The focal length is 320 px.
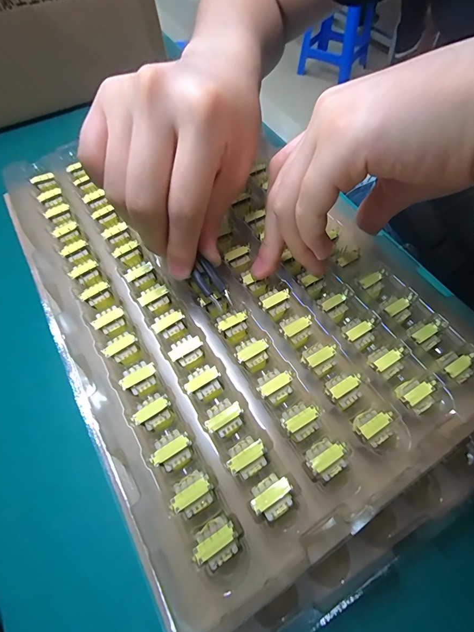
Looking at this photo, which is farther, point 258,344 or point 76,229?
point 76,229

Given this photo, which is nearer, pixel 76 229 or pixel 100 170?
pixel 100 170

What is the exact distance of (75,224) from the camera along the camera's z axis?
0.827 ft

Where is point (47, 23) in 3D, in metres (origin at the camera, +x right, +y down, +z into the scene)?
(-0.200, -0.311, 0.376)

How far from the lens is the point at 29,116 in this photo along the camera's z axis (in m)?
0.43

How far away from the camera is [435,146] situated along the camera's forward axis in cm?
11.4

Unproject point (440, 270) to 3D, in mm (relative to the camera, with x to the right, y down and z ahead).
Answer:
(235, -50, 352)

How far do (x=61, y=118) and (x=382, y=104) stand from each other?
1.533ft

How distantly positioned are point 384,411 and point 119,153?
0.18 m

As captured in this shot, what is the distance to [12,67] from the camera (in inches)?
15.27

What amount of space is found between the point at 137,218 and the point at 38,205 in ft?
0.47

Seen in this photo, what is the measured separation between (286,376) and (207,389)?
44 mm

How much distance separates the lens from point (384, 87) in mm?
118

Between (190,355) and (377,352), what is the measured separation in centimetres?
10.9

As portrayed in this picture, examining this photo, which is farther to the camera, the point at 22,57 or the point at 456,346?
the point at 22,57

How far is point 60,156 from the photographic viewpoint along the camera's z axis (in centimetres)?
29.2

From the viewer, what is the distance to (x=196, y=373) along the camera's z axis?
0.18m

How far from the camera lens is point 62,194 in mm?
272

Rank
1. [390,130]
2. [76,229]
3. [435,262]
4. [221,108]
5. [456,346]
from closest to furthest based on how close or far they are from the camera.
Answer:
[390,130] → [221,108] → [456,346] → [76,229] → [435,262]

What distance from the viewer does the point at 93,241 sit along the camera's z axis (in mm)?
240

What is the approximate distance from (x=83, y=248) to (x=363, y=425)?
0.714 feet

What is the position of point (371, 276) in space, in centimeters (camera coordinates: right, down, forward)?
(8.9, -2.4, 20.3)

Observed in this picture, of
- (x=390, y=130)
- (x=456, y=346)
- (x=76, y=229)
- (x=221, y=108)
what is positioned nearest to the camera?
(x=390, y=130)
